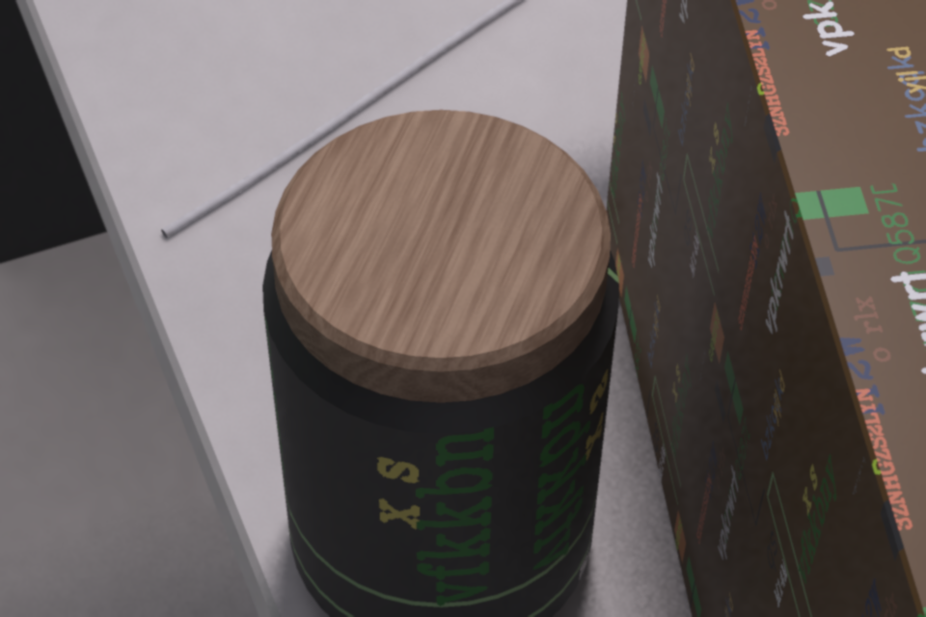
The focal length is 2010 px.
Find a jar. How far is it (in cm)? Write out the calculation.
Position in the image: (441, 366)
Edge pixels: (269, 363), (612, 363)
Apparent size = 612 - 269 = 343 px
Real size ≈ 7.5 cm
Depth = focal length * real size / apparent size = 2010 * 7.5 / 343 = 44.0 cm
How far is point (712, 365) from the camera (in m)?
0.46
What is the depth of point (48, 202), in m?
1.42
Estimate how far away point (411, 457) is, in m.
0.43
